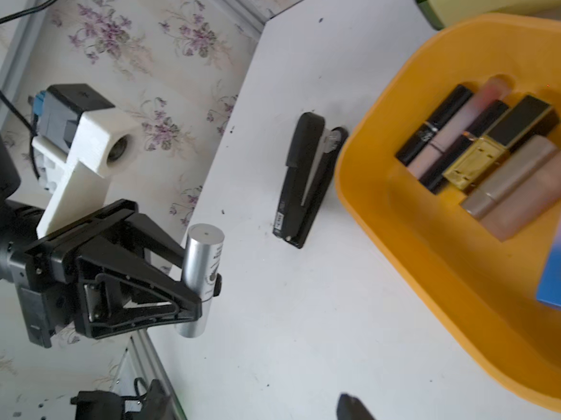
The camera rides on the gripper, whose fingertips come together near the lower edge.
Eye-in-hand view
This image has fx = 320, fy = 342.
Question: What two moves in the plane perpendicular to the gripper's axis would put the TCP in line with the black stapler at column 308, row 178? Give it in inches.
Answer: 2.7 inches to the right, 1.4 inches down

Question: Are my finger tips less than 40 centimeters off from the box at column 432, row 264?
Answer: yes

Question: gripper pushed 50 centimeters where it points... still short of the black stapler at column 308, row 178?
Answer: no

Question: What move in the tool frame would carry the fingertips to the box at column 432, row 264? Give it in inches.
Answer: 5.7 inches to the right, 1.9 inches down, 6.2 inches forward

